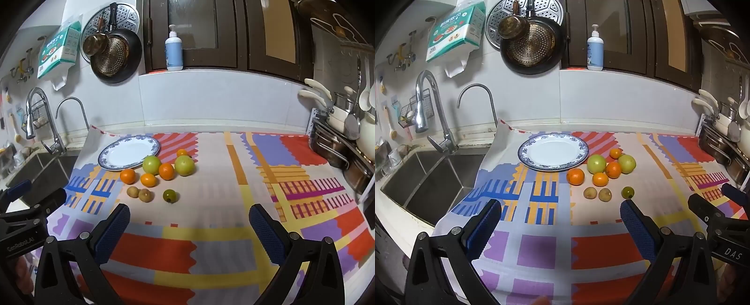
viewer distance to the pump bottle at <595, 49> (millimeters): 383
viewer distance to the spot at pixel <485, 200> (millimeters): 291
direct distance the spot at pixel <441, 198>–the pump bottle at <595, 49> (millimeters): 806
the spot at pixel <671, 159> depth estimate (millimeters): 403
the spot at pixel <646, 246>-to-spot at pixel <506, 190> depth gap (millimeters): 261
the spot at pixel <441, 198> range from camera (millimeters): 417
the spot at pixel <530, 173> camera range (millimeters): 374
